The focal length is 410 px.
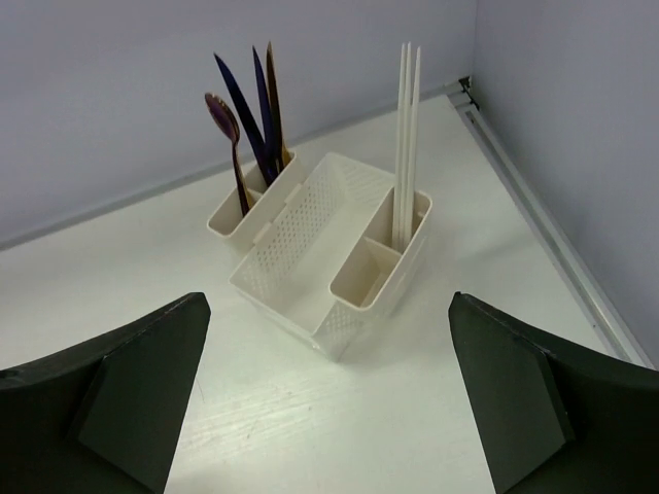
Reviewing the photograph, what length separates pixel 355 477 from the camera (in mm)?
400

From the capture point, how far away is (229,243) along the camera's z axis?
1.399 feet

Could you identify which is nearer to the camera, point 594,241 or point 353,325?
point 353,325

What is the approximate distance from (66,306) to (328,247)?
40.5 cm

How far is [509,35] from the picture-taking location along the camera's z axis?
505 mm

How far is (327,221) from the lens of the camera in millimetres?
554

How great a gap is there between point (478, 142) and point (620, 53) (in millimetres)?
247

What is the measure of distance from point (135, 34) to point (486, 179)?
483 millimetres

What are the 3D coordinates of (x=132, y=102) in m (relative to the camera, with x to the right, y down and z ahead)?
(-0.273, -0.202, 0.568)

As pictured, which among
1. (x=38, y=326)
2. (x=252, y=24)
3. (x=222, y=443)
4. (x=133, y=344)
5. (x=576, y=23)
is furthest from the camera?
(x=38, y=326)

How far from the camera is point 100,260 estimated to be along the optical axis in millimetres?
628

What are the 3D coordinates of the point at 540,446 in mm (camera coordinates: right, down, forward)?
(45, 42, 84)

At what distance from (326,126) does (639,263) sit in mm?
470

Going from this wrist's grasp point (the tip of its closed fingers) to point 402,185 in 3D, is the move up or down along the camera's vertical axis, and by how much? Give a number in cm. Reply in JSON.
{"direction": "up", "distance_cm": 7.6}

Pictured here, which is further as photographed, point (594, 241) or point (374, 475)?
point (594, 241)

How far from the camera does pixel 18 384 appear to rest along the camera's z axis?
65mm

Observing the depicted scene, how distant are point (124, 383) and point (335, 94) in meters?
0.61

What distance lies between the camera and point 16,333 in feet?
1.95

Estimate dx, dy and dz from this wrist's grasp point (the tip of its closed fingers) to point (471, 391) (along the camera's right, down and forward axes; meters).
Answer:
(0.045, 0.025, -0.023)

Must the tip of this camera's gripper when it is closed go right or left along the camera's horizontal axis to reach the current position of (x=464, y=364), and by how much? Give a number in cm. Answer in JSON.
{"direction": "right", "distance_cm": 4.5}

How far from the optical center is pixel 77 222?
0.69 m

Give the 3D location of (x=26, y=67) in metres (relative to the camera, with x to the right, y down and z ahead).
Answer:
(-0.373, -0.222, 0.499)

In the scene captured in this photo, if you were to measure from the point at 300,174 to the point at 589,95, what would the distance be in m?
0.31

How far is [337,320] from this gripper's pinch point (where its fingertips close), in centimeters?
25.7

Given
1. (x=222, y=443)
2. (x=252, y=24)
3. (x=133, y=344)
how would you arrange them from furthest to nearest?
(x=252, y=24)
(x=222, y=443)
(x=133, y=344)

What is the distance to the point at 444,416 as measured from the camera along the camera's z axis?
0.41m
